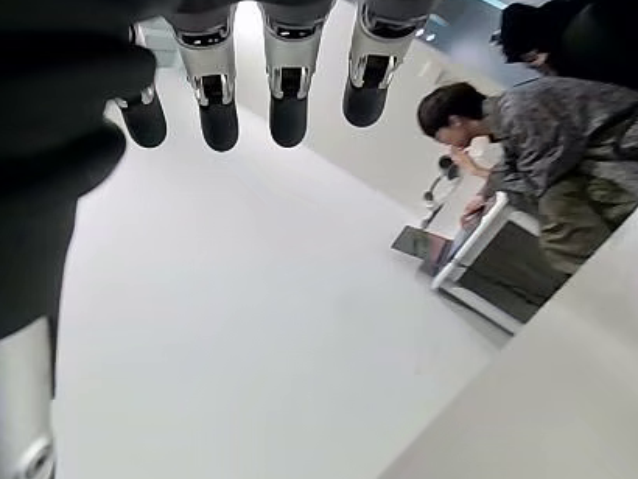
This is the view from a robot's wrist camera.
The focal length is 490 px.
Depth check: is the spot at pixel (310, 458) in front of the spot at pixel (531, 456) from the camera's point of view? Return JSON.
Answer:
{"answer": false}
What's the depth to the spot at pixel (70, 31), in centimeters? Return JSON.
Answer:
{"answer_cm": 4.8}
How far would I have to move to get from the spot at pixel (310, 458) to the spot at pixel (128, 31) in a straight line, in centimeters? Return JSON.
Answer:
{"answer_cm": 100.8}
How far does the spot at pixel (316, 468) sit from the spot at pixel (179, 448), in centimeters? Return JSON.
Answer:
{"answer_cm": 26.4}
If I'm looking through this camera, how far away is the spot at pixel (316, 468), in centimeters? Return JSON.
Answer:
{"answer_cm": 95.4}
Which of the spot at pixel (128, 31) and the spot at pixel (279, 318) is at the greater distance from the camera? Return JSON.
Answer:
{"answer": "spot at pixel (279, 318)"}
